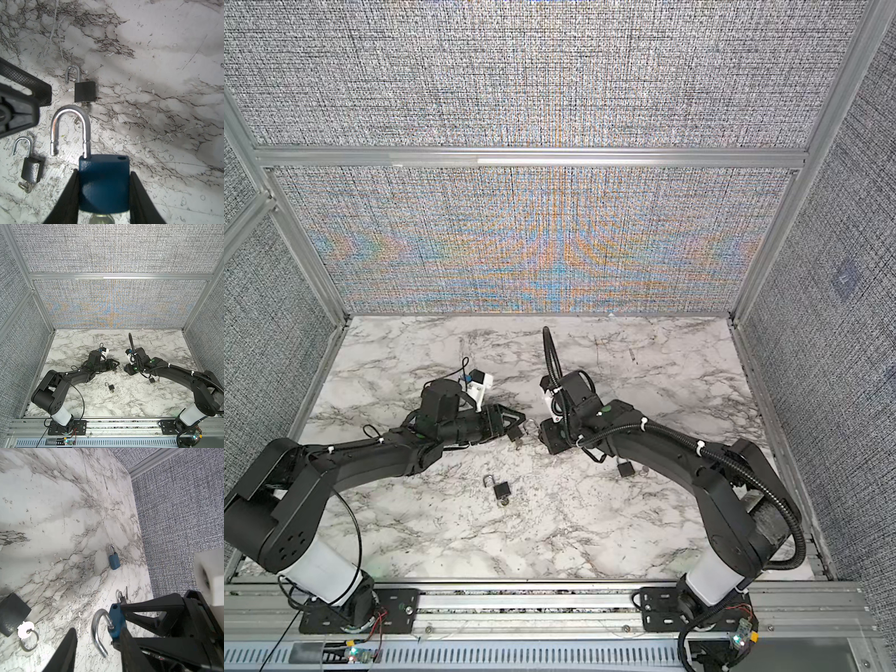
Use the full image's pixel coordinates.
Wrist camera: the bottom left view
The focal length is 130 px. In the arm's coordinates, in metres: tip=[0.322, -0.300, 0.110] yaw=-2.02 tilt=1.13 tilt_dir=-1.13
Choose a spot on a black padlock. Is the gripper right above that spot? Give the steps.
Black padlock: pixel (8, 614)
Where the gripper would land: (29, 624)
Offset right in the image ≈ -0.028 m
Offset up in the image ≈ 0.012 m
Image right, in the arm's axes = (cos(yaw), sin(yaw)) = (cos(-2.02), sin(-2.02)) = (-0.434, -0.901)
Image up, in the arm's axes = (-sin(yaw), cos(yaw)) = (0.901, -0.434)
Move = offset right * image right + offset up * image up = -0.028 * (-0.434, -0.901) + 0.012 * (0.901, -0.434) = (0.023, 0.020) m
New position = tip + move = (0.322, -0.300) + (0.023, 0.020) = (0.345, -0.280) m
Length of the move = sqrt(0.023^2 + 0.020^2) = 0.030 m
Lined up (within 0.02 m)? 0.030 >= 0.02, so no
